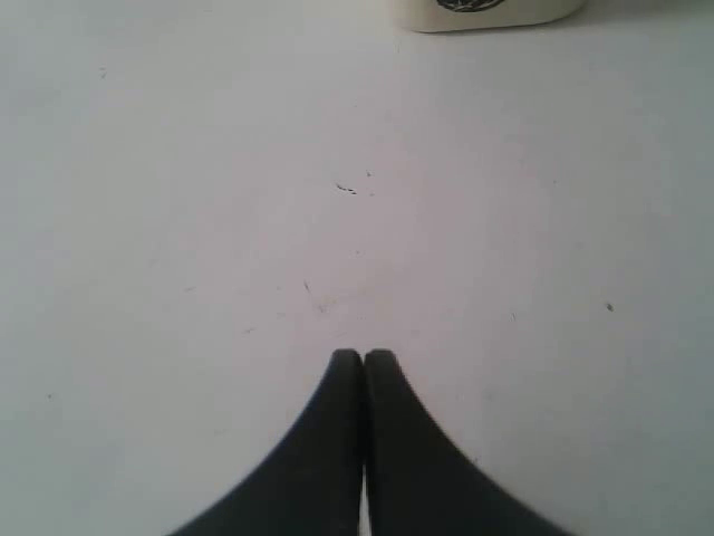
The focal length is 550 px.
Find the distance between point x=563, y=240 and the camera.
A: 27 cm B: 43 cm C: 68 cm
A
Range to point x=587, y=503?
A: 19 cm B: 7 cm C: 12 cm D: 4 cm
A
Compare the depth of point x=577, y=507 and point x=451, y=202. Which is farther?
A: point x=451, y=202 B: point x=577, y=507
A
How far away from the viewer does point x=500, y=209 sit?
A: 14 cm B: 28 cm C: 6 cm D: 3 cm
B
